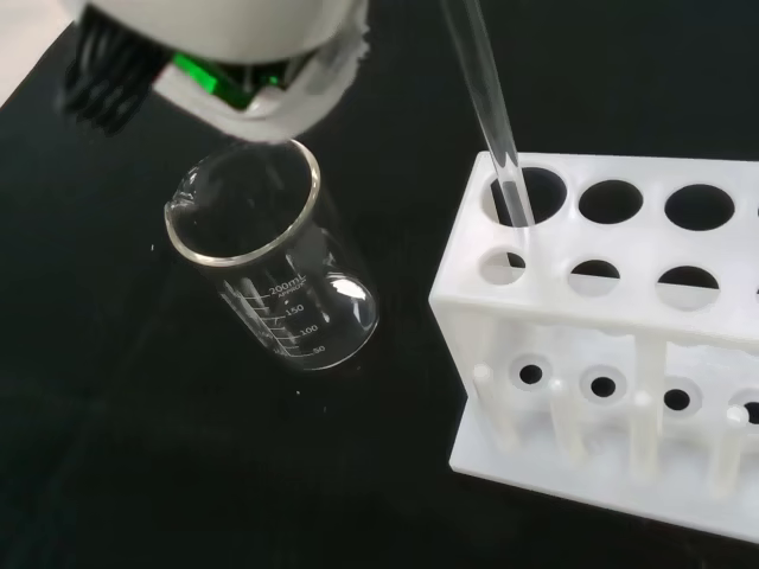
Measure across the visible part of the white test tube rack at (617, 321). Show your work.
Actual span ≈ 13.2 cm
Edge pixels: (594, 155), (594, 504)
Apparent span = 504 - 155 = 349 px
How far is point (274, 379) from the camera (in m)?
0.358
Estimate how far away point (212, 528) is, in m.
0.324
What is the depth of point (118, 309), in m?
0.416
